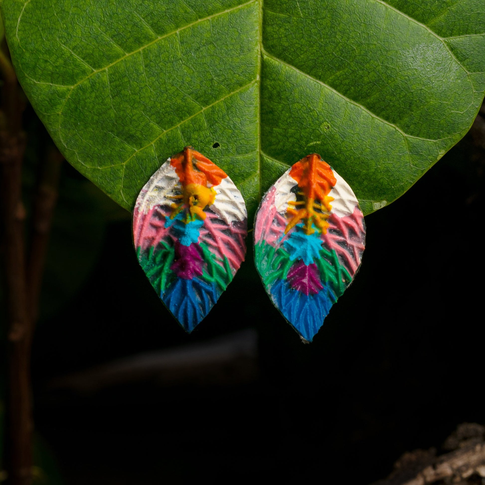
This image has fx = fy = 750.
(1) What width must the gripper clear to close on the leaf-shaped earring located at [308, 242]?
Solution: 0.023 meters
(2) How big is the leaf-shaped earring located at [308, 242] along its longest side?
Solution: 0.039 meters
(3) Work out how far the leaf-shaped earring located at [308, 242] is from the camera's viewpoint.
Solution: 0.158 meters
